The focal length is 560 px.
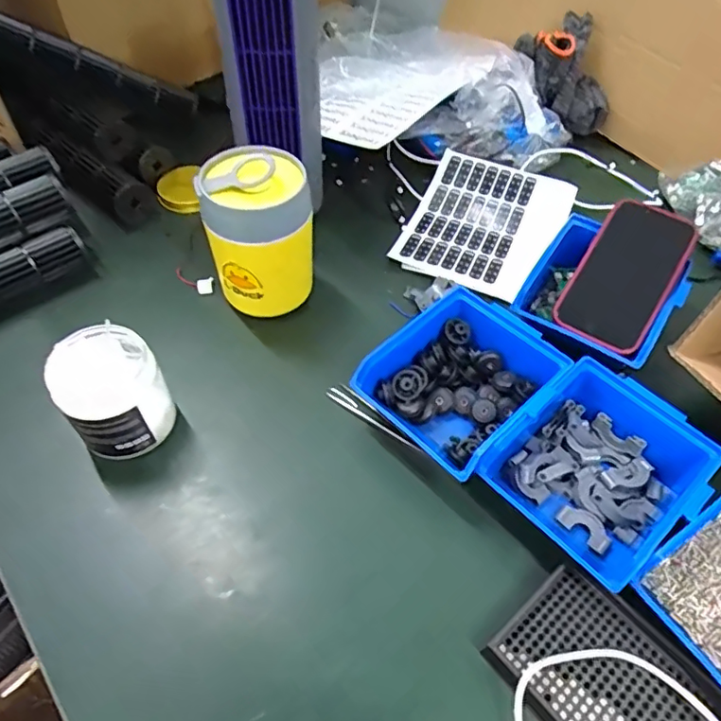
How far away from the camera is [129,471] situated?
1.542ft

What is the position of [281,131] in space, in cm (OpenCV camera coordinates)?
(-7.7, -22.2, 54.6)

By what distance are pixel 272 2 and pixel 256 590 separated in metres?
0.465

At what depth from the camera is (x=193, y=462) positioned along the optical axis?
18.00 inches

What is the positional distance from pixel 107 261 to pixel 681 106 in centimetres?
73.2

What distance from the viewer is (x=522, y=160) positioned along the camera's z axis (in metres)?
0.686

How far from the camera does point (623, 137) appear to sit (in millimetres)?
743

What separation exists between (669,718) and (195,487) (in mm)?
349

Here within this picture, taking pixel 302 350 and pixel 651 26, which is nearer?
pixel 302 350

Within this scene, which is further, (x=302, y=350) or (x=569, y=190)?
(x=569, y=190)

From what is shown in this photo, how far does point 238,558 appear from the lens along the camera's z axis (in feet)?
1.322

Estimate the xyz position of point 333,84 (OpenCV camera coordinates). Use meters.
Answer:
(-0.033, -0.335, 0.683)

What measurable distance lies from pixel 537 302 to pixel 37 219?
1.595 feet

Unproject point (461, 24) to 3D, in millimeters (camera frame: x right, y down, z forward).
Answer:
(151, -506, 846)

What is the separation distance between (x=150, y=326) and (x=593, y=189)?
56.0cm

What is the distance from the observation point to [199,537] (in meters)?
0.411

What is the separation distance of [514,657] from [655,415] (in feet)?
0.654

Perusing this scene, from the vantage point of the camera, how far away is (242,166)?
1.523ft

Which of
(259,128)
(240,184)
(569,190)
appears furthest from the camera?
(569,190)

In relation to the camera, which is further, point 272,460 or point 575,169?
point 575,169

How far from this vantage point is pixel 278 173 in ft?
1.548

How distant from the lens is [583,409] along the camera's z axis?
18.03 inches

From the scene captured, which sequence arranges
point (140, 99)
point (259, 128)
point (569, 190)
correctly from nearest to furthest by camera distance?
point (259, 128), point (569, 190), point (140, 99)
